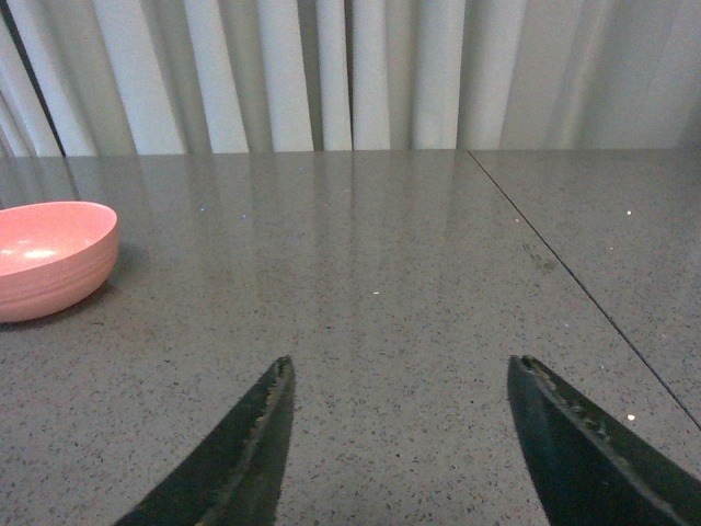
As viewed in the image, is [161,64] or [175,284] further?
[161,64]

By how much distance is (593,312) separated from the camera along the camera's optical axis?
0.327 meters

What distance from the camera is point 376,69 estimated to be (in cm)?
64.9

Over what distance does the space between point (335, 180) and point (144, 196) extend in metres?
0.250

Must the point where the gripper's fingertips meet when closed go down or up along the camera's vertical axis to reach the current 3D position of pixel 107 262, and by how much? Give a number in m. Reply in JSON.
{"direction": "up", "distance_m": 0.027}

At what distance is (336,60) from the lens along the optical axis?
2.104ft

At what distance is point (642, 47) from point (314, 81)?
1.643 feet

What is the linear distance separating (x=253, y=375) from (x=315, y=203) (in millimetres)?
290

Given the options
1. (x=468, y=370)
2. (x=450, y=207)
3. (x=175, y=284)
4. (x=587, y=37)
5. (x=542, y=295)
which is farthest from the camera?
(x=587, y=37)

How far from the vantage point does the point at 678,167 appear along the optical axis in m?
0.621

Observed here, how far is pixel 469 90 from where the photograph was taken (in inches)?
27.39

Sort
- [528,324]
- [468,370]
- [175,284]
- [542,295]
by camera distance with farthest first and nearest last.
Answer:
1. [175,284]
2. [542,295]
3. [528,324]
4. [468,370]

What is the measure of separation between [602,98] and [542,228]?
397 mm

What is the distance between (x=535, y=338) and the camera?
0.302 m

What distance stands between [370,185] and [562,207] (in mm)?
234

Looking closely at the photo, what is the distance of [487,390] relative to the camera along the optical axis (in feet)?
0.856

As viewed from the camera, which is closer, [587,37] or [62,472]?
[62,472]

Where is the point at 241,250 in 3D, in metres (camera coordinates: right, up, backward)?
(-0.107, 0.017, -0.425)

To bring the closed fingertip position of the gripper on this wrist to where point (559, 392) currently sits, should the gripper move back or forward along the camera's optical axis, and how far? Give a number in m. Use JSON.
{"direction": "back", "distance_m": 0.018}

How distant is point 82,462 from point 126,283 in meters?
0.182

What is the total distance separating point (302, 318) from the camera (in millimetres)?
327

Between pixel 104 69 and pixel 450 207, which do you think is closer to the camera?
pixel 450 207

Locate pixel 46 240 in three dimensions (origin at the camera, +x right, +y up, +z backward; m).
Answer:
(-0.271, 0.025, -0.384)

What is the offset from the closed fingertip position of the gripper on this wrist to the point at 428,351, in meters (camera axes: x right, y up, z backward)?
(0.044, -0.033, -0.192)

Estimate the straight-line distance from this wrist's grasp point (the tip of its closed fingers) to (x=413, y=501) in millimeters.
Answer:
137

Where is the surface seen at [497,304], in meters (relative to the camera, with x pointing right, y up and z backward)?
(0.114, -0.028, -0.338)

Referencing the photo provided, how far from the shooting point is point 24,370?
28.3 centimetres
